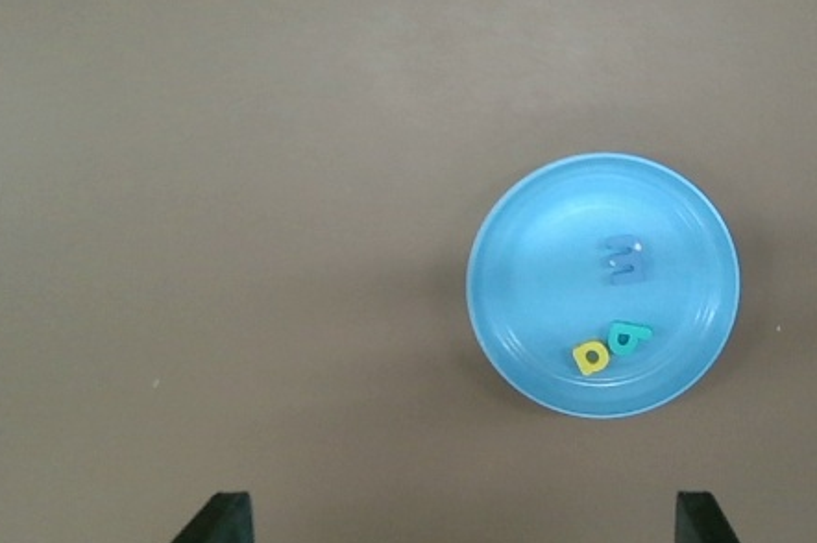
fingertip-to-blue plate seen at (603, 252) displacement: right: 3 in; up: 1 in; forward: 15 in
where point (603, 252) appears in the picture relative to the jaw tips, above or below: above
